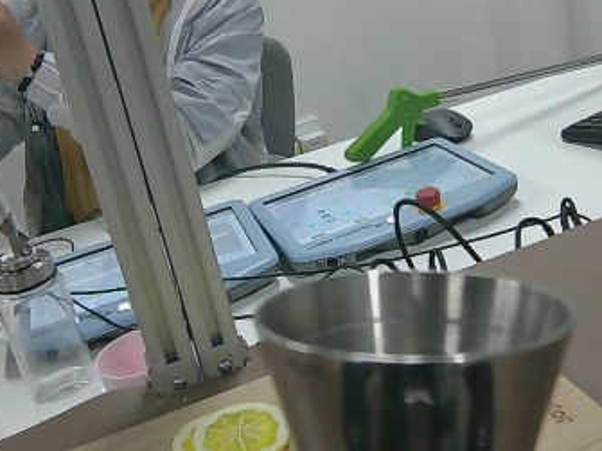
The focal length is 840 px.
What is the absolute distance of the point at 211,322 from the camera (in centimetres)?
58.8

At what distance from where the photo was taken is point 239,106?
1.29 metres

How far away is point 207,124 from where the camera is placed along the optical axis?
1.25 metres

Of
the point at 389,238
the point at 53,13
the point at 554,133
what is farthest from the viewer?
the point at 554,133

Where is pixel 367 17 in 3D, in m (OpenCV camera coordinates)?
(0.215, -0.675, 2.662)

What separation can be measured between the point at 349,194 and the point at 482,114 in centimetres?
38.5

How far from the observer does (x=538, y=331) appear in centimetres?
13.2

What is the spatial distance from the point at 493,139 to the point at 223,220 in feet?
1.42

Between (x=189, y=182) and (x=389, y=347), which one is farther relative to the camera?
(x=189, y=182)

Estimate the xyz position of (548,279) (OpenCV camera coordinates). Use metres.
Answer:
(0.189, 0.041, 0.630)

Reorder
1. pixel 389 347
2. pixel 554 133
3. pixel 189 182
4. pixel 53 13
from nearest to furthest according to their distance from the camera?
1. pixel 389 347
2. pixel 53 13
3. pixel 189 182
4. pixel 554 133

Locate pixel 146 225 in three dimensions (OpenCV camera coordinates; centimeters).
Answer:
(-10.0, 0.0, 55.1)

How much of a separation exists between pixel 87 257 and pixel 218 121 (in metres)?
0.31

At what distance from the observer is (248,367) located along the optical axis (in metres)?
0.60

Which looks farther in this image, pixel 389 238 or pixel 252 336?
pixel 389 238

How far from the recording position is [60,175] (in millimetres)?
1407

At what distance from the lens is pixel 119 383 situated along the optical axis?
2.238 ft

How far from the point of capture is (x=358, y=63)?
106.57 inches

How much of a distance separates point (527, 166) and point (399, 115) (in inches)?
7.27

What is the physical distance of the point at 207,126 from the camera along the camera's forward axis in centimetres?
124.9

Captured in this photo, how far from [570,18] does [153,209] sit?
2252 millimetres

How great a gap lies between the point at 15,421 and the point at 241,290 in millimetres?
257

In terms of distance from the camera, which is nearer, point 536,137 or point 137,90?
point 137,90
